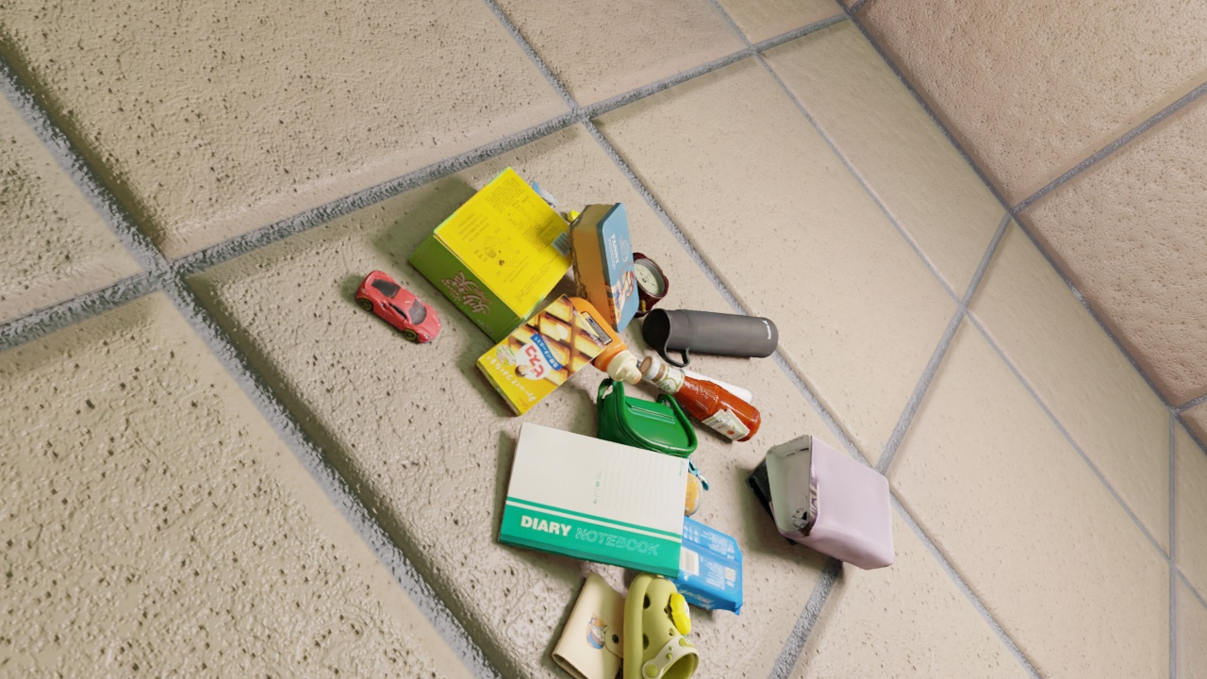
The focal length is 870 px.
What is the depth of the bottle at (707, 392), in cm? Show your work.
Edge pixels: (639, 366), (759, 426)
Physical span parallel to the image plane ≈ 19.3 cm
Span in the image = √((759 - 639)² + (426 - 366)²) = 134 px
Distance from the camera = focal length · physical span / span in the image = 870 · 19.3 / 134 = 125.3 cm
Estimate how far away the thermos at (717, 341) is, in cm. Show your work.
Edge pixels: (641, 335), (778, 340)
Physical span parallel to the image plane ≈ 21.1 cm
Span in the image = √((778 - 641)² + (340 - 335)²) = 137 px
Distance from the camera = focal length · physical span / span in the image = 870 · 21.1 / 137 = 134.0 cm
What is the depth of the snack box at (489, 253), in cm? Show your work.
Edge pixels: (547, 201), (452, 303)
Physical span parallel to the image plane ≈ 18.3 cm
Span in the image = √((547 - 452)² + (303 - 201)²) = 139 px
Distance from the camera = focal length · physical span / span in the image = 870 · 18.3 / 139 = 114.5 cm
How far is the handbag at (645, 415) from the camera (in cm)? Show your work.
Edge pixels: (595, 406), (694, 430)
Physical span parallel to the image plane ≈ 13.4 cm
Span in the image = √((694 - 595)² + (430 - 406)²) = 102 px
Distance from the camera = focal length · physical span / span in the image = 870 · 13.4 / 102 = 114.3 cm
